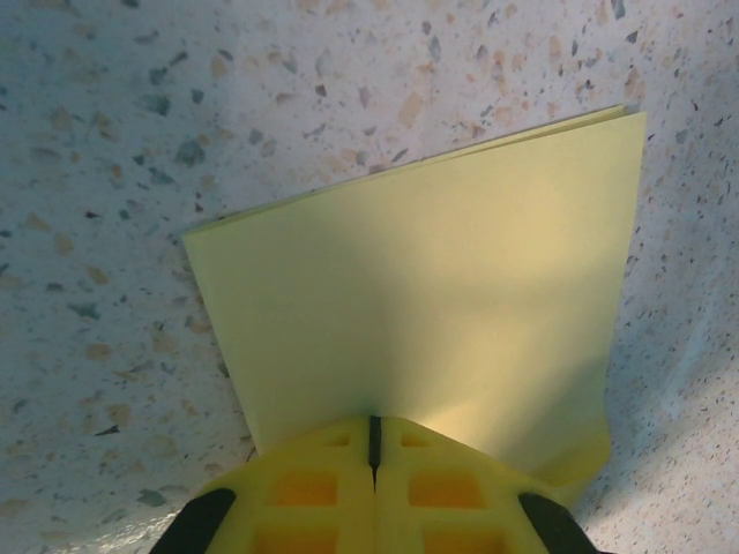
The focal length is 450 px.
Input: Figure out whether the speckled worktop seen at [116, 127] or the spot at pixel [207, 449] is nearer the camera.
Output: The speckled worktop seen at [116, 127]
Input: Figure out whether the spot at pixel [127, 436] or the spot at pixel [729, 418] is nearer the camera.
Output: The spot at pixel [127, 436]
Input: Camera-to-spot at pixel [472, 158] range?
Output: About 3.2 inches
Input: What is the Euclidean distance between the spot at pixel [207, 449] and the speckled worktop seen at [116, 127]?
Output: About 2.1 inches
